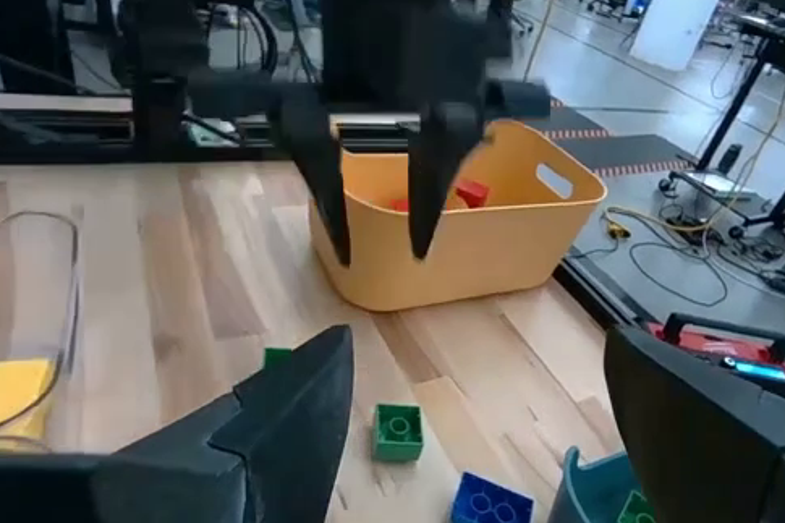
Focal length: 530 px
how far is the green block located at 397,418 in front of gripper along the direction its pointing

Roughly 0.199 m ahead of the tips.

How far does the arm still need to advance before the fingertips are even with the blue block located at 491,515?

0.146 m more.

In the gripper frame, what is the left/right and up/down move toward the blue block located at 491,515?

Move 0.028 m to the right and 0.202 m down.

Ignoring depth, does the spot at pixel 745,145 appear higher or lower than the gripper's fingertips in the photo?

The spot at pixel 745,145 is higher in the photo.

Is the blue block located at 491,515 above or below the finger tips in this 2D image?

In the 2D image, the blue block located at 491,515 is below the finger tips.

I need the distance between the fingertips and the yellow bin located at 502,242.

I estimate 0.351 m.

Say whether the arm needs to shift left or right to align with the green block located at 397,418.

Left!

